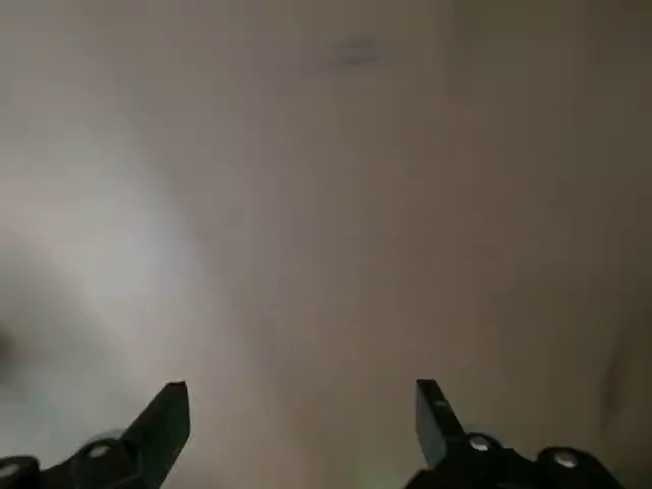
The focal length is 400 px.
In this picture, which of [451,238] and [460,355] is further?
[460,355]

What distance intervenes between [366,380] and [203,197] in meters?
0.26

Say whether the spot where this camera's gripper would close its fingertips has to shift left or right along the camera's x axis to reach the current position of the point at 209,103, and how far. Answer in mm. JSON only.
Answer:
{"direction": "left", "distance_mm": 78}

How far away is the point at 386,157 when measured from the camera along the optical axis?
313 millimetres

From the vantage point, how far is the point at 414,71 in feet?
0.93

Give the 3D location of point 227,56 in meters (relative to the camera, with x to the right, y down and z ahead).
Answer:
(-0.069, -0.132, 0.273)

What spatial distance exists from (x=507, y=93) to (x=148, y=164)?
280mm

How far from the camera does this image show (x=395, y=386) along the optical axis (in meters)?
0.44

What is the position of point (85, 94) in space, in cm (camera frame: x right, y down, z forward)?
(-17.5, -11.0, 28.2)

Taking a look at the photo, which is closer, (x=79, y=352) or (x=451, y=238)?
(x=451, y=238)

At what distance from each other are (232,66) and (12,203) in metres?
0.22

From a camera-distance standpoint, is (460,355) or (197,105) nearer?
(197,105)

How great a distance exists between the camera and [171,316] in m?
0.38

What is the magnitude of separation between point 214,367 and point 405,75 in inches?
13.19

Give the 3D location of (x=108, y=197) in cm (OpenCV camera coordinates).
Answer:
(-17.9, -4.0, 32.0)

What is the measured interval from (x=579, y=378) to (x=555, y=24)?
0.37 m

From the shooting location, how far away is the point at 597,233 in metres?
0.35

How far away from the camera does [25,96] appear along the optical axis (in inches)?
11.07

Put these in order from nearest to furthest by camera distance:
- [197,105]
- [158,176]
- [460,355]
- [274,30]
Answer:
[274,30] < [197,105] < [158,176] < [460,355]

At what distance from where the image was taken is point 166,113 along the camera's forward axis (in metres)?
0.29

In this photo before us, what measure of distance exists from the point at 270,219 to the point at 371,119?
0.380 ft

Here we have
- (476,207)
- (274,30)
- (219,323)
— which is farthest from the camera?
(219,323)

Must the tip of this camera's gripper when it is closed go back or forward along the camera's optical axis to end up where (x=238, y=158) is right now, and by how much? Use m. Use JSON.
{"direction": "forward", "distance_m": 0.153}

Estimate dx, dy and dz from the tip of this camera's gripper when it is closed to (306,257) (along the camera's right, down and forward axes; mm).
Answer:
(-10, -45, 199)

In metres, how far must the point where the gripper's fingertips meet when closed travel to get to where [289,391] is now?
0.30

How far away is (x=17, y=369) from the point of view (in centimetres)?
40.9

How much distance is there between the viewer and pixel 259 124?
0.30 metres
